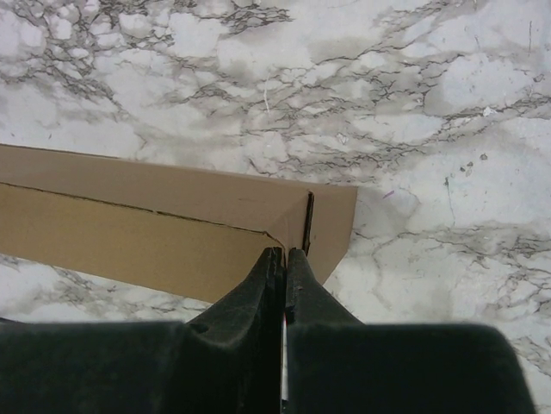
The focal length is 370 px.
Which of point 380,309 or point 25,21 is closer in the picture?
point 380,309

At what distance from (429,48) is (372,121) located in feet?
0.244

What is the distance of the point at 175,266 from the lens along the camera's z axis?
18.9 cm

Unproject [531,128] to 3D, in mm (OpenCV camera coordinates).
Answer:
(207, -64, 287)

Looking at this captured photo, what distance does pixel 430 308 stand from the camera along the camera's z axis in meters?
0.331

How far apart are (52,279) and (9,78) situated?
241mm

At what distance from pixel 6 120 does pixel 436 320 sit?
0.523 metres

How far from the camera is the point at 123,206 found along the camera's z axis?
192 mm

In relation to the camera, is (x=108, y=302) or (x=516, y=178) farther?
(x=108, y=302)

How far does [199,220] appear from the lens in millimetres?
179

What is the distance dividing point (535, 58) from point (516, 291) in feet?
0.630

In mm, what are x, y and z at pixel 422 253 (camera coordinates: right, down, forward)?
(132, 41, 327)

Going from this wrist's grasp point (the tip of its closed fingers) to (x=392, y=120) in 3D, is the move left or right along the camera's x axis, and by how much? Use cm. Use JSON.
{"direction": "right", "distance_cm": 9.7}

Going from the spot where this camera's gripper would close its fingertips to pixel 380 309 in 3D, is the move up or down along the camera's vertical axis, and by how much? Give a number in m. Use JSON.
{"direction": "down", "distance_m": 0.077}

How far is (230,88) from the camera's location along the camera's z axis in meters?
0.365

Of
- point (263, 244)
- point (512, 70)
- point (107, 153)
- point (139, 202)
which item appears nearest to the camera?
point (263, 244)

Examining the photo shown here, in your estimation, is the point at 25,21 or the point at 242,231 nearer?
the point at 242,231

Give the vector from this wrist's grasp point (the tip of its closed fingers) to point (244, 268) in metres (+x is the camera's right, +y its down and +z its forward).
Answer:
(-0.019, 0.009, 0.026)

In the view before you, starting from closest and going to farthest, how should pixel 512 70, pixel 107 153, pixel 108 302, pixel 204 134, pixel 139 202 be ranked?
1. pixel 139 202
2. pixel 512 70
3. pixel 204 134
4. pixel 107 153
5. pixel 108 302

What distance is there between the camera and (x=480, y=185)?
305mm

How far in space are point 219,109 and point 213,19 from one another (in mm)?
84

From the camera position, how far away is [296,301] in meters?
0.090

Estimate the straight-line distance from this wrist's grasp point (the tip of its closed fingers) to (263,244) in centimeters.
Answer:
2.2

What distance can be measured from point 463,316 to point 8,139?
1.757 feet

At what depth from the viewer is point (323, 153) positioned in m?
0.344

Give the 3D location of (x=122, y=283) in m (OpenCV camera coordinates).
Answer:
(-0.174, 0.087, 0.438)

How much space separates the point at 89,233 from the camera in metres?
0.204
